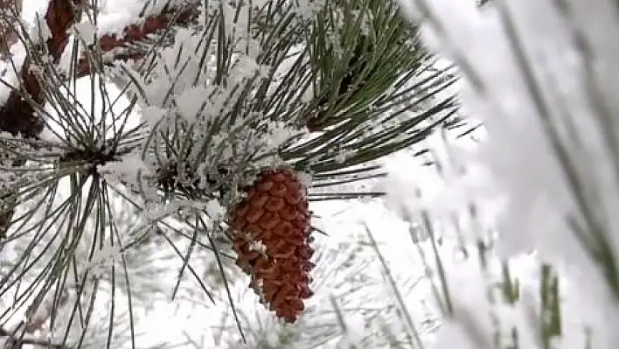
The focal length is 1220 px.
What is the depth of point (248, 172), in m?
0.693
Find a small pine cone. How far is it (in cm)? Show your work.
Position in the image: (275, 240)
Opposite edges: (267, 169), (288, 321)
Size in pixels = √((288 − 267)² + (321 − 169)²) = 153 px
Real size ≈ 8.7 cm
Depth = focal length × real size / size in pixels = 1220 × 8.7 / 153 = 69.4 cm
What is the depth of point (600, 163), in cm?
37.0
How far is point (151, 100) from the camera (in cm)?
67.2
